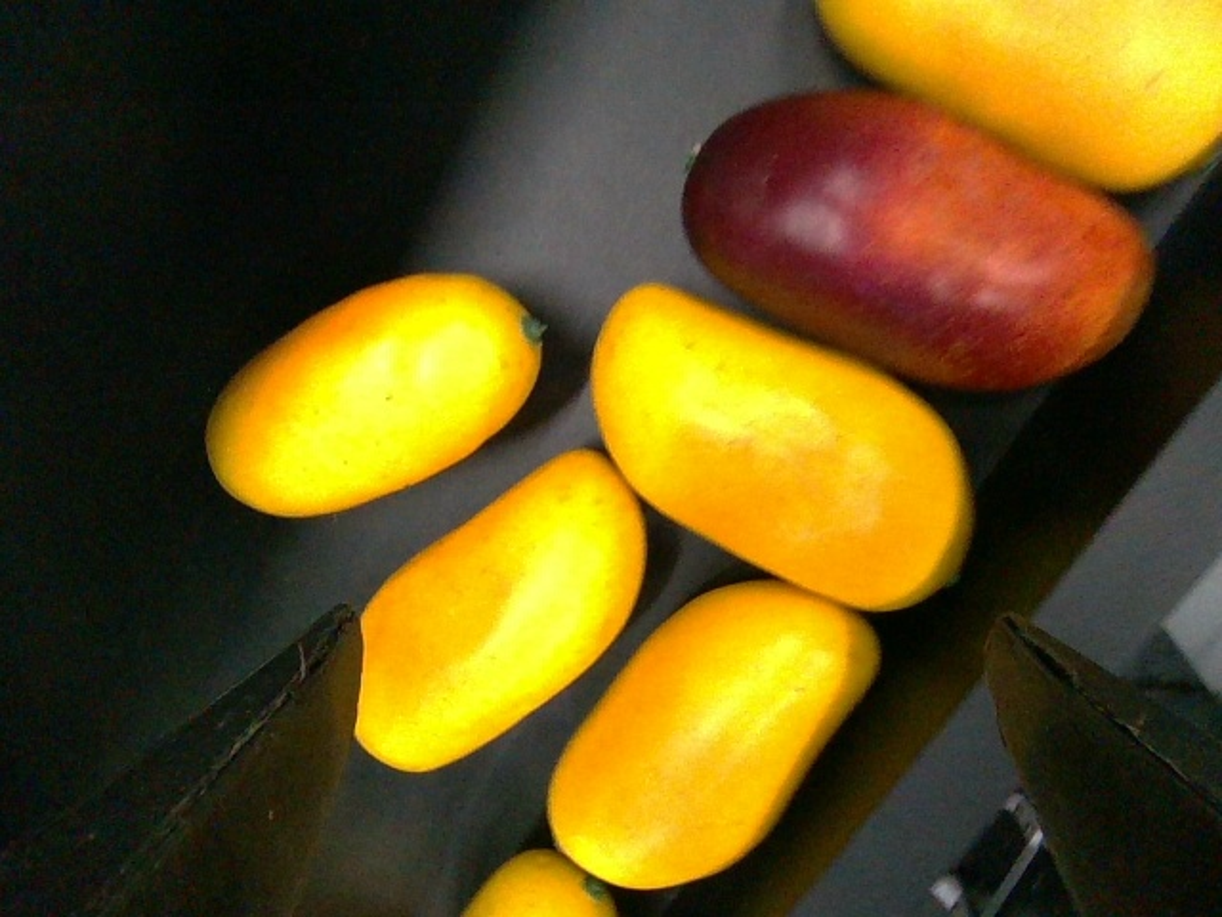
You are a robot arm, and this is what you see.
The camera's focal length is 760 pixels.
### What is the maximum extent of the yellow mango at x=711, y=734?
(1) 107 millimeters (2) 56 millimeters (3) 29 millimeters
(1) 107 millimeters

### 100 millimeters of clearance, enough for the yellow mango at x=711, y=734?
(1) No (2) Yes
(2) Yes

### Distance of the yellow mango at x=711, y=734 from the lens?
(1) 218 millimeters (2) 100 millimeters
(1) 218 millimeters

### depth of the red mango at x=917, y=237
(1) 818 millimeters (2) 80 millimeters (3) 174 millimeters (4) 377 millimeters
(3) 174 millimeters

